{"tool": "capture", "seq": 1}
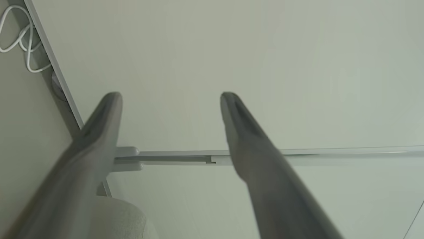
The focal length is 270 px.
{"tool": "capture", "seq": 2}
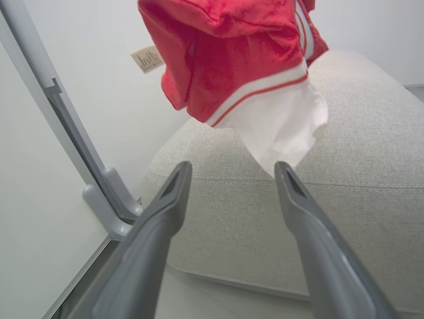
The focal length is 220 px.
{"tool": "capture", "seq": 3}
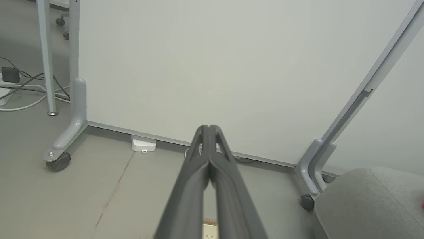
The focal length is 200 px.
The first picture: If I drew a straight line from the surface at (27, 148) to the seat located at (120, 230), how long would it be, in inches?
About 13.9 inches apart.
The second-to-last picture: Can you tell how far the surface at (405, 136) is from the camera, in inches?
10.6 inches, roughly.
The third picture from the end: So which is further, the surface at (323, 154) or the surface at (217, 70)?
The surface at (323, 154) sits farther back.
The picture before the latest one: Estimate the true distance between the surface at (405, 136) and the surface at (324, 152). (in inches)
I get 4.6 inches.
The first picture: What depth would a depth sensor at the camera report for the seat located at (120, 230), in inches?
The depth is 25.0 inches.
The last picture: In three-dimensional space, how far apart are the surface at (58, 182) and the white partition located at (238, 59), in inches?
Best guess: 27.2 inches.
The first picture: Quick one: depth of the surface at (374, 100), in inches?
I'd estimate 31.3 inches.
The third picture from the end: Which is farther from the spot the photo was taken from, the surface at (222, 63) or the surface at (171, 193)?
I think the surface at (171, 193).
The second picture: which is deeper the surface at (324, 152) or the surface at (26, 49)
The surface at (26, 49) is the farther one.
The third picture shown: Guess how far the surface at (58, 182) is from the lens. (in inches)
Depth: 23.3 inches.
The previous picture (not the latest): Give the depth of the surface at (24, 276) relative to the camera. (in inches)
Roughly 18.8 inches from the viewpoint.
